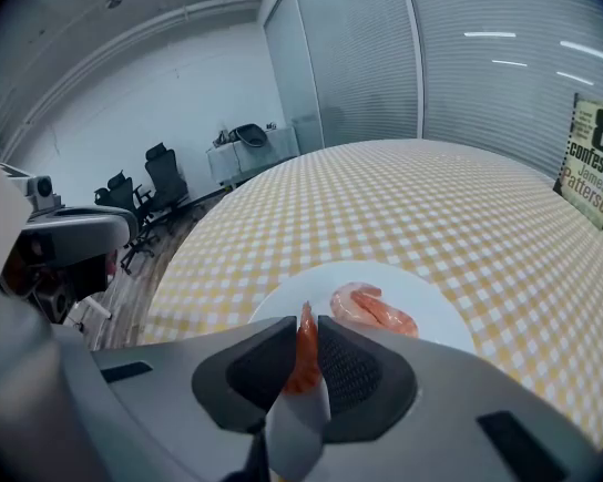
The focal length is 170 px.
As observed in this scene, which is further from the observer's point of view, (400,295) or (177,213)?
(177,213)

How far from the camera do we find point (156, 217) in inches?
87.86

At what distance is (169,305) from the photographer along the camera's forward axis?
0.155m

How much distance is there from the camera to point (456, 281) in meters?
0.109

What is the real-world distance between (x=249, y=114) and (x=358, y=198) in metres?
2.695

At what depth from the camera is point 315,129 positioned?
5.263 feet

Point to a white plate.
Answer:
[443, 306]

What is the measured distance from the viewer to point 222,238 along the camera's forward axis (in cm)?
23.4

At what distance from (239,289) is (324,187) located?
22.4 centimetres

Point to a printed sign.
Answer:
[600,163]

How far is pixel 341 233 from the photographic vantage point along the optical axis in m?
0.189

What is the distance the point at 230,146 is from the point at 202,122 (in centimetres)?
72.7

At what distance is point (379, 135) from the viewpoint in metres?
0.937

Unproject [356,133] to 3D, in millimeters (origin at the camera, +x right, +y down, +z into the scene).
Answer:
(421, -831, 1118)

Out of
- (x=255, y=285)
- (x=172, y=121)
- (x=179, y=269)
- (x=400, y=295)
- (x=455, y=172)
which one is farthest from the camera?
(x=172, y=121)

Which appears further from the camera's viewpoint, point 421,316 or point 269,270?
point 269,270

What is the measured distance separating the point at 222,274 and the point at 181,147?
2.872 meters

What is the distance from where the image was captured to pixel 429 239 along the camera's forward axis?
0.150 metres

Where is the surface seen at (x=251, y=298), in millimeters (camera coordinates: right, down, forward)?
(-46, 52, 146)
